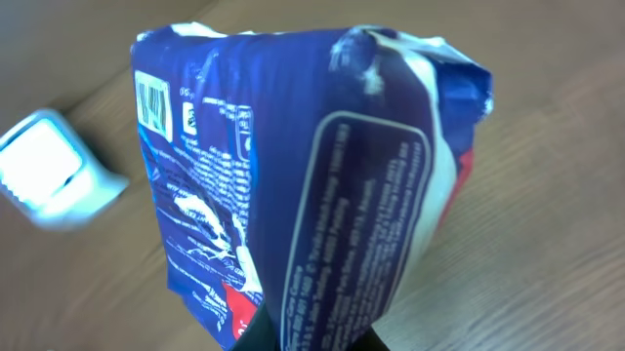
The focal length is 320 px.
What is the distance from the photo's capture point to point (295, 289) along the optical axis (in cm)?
6.5

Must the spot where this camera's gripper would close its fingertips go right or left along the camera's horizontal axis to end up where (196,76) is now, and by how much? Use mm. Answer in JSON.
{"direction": "left", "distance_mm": 32}

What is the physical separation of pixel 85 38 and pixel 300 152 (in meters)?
0.47

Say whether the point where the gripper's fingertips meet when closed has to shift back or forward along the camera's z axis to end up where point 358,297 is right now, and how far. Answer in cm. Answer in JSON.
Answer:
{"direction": "back", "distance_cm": 2.8}

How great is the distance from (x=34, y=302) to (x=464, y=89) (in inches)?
24.55

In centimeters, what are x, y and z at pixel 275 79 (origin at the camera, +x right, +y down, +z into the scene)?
(-0.7, -2.1, 7.0)

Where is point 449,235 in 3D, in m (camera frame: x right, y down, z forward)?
(0.167, 0.074, 0.378)

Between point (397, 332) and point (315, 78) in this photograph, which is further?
point (397, 332)

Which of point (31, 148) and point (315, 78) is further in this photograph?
point (31, 148)

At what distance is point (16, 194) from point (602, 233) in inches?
27.30

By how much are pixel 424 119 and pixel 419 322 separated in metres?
0.38

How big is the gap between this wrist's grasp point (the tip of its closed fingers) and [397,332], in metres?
0.34

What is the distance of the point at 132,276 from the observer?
439 mm

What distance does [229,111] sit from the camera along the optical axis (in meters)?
0.08

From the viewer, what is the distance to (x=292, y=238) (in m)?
0.07

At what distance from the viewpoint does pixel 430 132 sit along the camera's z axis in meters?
0.06

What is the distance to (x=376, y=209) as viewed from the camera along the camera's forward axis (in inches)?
2.50

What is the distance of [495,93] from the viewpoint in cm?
38.5

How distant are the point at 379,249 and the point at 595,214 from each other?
0.42m

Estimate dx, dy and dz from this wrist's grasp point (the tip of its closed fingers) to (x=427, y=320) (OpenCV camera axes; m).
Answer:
(0.139, 0.138, 0.277)

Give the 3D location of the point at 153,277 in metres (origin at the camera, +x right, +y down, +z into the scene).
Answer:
(-0.215, 0.143, 0.434)

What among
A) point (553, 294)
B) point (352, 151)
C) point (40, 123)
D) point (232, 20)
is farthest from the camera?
point (232, 20)

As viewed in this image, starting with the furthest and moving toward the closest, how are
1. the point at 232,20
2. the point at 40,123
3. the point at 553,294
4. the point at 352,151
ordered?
the point at 232,20 > the point at 40,123 > the point at 553,294 > the point at 352,151

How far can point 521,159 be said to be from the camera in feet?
1.22

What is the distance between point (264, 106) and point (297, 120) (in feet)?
0.04

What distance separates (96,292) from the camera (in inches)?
17.56

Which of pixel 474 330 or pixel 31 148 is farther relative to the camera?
pixel 31 148
